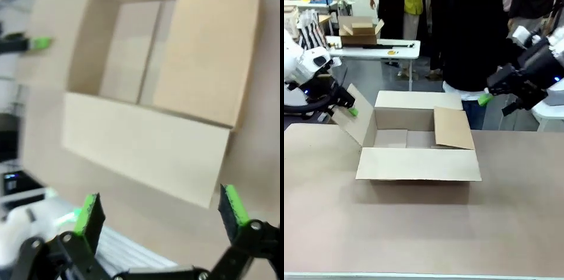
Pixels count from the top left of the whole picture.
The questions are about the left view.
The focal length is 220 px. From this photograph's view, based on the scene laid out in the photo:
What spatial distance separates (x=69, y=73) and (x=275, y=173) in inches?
17.71

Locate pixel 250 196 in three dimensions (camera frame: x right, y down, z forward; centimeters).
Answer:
(19.9, 10.3, 35.5)

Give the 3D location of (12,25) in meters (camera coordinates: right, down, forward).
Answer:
(-2.011, -1.779, 2.696)

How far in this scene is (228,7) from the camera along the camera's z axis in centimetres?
25.7

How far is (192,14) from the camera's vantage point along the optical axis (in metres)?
0.281

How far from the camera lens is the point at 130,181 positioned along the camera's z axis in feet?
1.620

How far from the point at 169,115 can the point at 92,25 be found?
29.5 centimetres

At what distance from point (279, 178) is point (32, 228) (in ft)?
2.361

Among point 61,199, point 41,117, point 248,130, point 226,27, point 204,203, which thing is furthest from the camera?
point 61,199

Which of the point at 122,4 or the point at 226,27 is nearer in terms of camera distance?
the point at 226,27

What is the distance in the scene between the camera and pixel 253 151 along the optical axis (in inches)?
13.82

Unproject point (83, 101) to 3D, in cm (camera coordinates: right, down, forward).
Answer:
(-11.3, -7.5, 42.0)

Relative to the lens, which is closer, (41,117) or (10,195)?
(41,117)

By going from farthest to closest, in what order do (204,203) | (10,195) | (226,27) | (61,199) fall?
(10,195), (61,199), (204,203), (226,27)

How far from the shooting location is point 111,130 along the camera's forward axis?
0.385 m

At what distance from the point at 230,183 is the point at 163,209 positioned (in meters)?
0.156

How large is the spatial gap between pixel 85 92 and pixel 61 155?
22.9cm

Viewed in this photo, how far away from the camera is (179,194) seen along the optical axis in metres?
0.328

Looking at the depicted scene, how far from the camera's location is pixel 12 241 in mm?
549

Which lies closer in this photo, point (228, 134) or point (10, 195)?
point (228, 134)

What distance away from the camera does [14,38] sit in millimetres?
354

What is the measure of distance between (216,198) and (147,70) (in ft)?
0.977

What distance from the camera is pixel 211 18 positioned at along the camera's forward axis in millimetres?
270
